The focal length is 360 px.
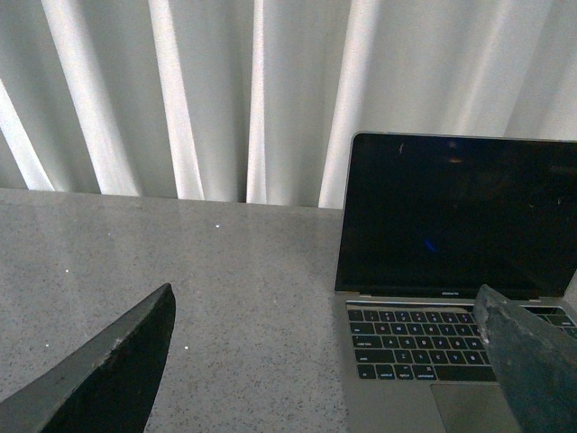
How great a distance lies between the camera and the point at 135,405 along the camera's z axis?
7.9 centimetres

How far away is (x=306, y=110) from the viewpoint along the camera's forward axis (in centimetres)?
59.5

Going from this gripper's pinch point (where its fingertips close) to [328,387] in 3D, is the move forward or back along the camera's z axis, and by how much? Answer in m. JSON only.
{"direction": "forward", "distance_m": 0.254}

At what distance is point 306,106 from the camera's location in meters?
0.591

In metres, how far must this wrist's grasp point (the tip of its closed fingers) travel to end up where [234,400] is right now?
0.288

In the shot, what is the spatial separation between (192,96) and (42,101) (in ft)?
0.912

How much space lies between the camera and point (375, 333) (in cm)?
41.1

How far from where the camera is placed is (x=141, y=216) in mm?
614

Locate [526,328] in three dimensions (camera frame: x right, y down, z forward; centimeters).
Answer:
(5.4, 2.4, 8.0)

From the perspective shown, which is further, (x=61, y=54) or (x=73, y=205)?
(x=73, y=205)

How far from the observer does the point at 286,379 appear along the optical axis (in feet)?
1.187

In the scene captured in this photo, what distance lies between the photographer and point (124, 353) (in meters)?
0.072

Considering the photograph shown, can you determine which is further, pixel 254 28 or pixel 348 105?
pixel 348 105

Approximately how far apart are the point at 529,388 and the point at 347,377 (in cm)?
30.6

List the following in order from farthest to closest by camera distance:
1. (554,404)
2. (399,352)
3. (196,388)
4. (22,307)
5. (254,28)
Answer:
1. (254,28)
2. (22,307)
3. (399,352)
4. (196,388)
5. (554,404)

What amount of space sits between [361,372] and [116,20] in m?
0.582

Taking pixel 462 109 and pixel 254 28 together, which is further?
pixel 462 109

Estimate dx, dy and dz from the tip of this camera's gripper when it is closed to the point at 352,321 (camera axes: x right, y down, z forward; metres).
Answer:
(0.066, 0.096, 0.322)

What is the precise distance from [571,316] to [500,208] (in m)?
0.183

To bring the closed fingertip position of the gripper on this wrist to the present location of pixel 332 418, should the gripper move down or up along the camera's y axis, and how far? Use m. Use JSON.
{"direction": "down", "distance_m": 0.160}

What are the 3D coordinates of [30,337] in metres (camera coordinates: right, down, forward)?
(-0.284, 0.128, 0.393)

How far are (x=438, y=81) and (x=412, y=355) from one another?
0.407m

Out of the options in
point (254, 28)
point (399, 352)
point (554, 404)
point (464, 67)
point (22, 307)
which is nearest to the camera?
point (554, 404)

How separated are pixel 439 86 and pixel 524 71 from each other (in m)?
0.115

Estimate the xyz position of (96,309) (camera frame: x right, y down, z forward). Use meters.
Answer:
(-0.232, 0.106, 0.431)

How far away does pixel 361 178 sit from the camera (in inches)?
15.22

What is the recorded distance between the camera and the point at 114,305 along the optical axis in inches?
17.28
